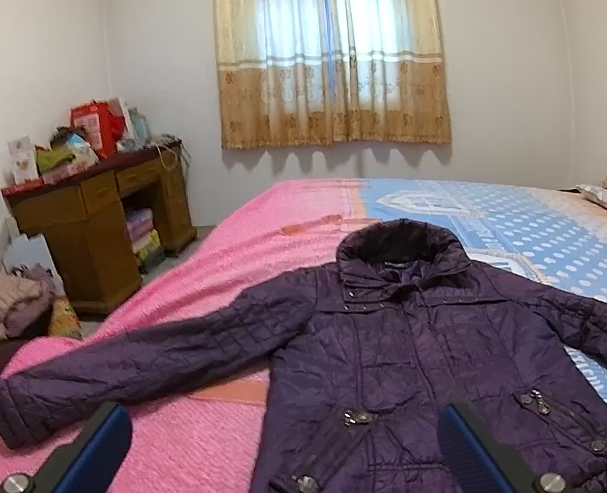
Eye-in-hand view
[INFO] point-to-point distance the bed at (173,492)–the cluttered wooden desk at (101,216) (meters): 1.67
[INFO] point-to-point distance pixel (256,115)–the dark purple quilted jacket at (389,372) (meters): 2.22
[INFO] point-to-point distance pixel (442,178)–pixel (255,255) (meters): 1.97
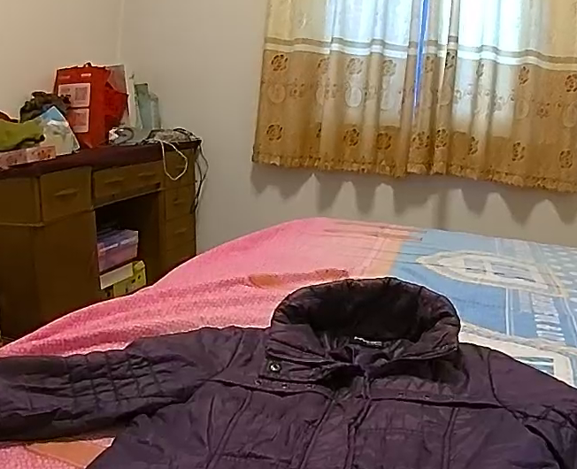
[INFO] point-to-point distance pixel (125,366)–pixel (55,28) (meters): 2.36
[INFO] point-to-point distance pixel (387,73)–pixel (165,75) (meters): 1.17
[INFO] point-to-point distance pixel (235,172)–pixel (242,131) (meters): 0.21
